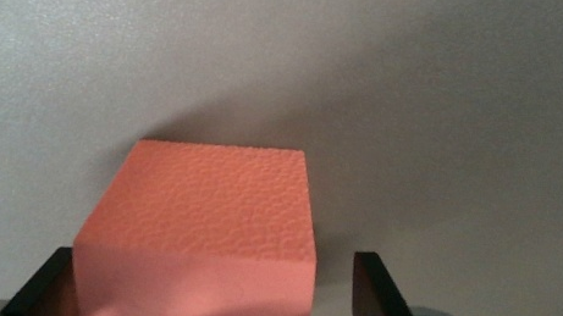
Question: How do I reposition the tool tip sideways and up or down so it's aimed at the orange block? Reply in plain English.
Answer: That's 0.1 inches to the left and 1.1 inches up.

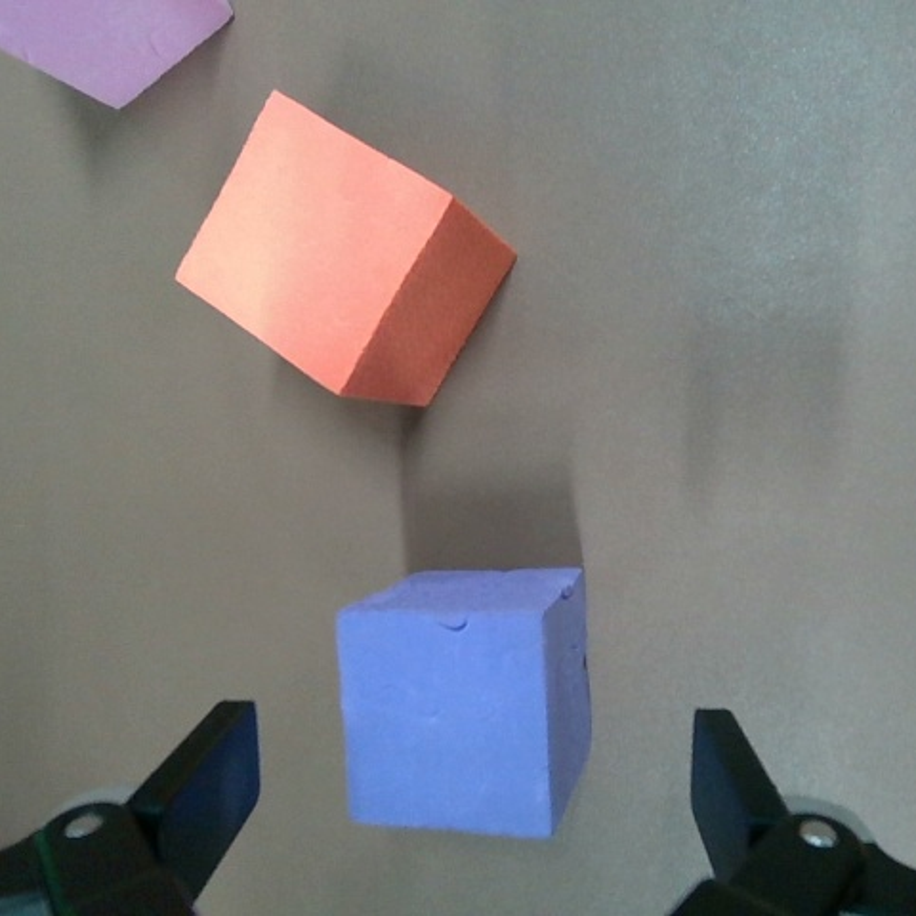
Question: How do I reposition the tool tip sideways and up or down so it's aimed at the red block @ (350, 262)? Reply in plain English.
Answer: That's 1.4 inches to the left and 4.4 inches up.

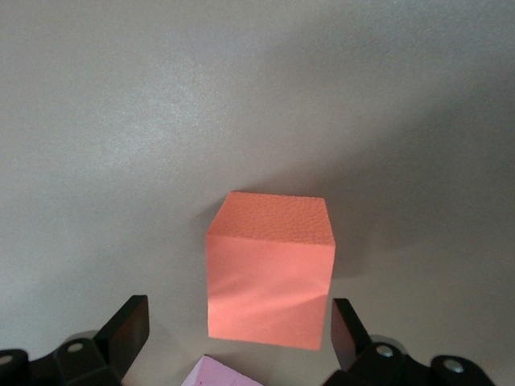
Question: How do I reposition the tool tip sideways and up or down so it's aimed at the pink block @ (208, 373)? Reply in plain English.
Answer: That's 1.2 inches to the left and 3.1 inches down.

